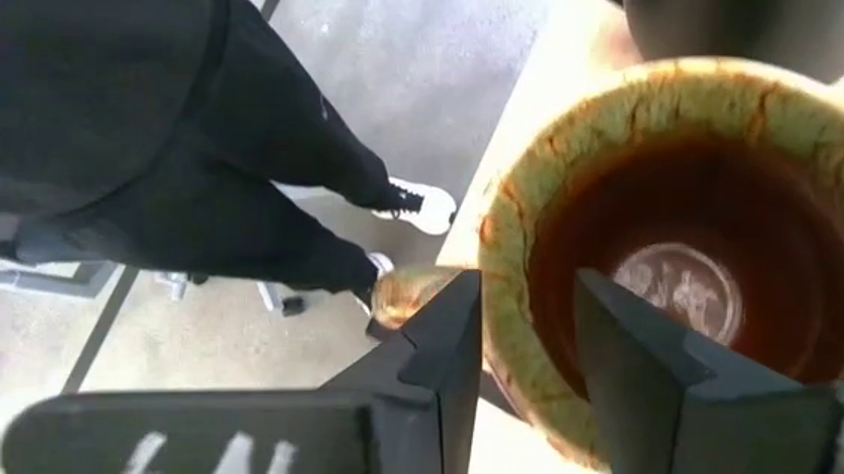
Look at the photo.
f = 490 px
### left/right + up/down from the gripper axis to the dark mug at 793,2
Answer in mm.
right 78 millimetres, up 62 millimetres

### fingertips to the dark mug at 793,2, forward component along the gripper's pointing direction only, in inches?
approximately 2.2 inches

